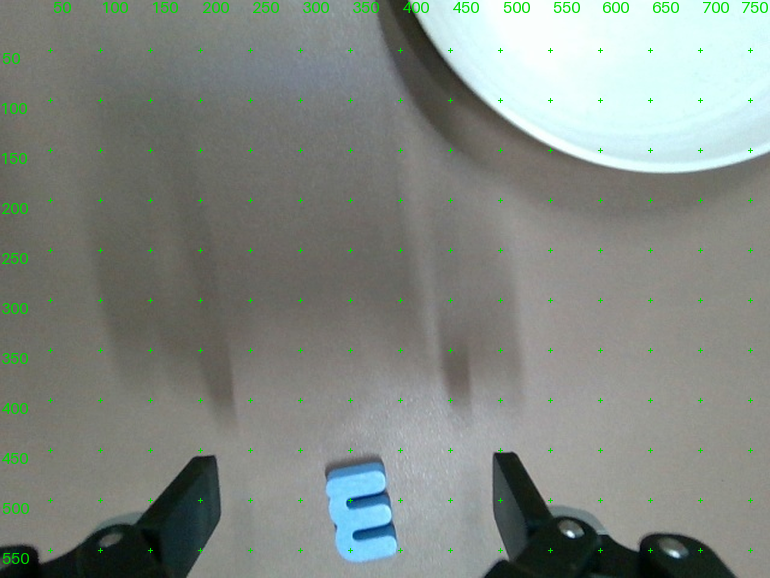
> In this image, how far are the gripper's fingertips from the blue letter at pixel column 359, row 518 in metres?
0.034
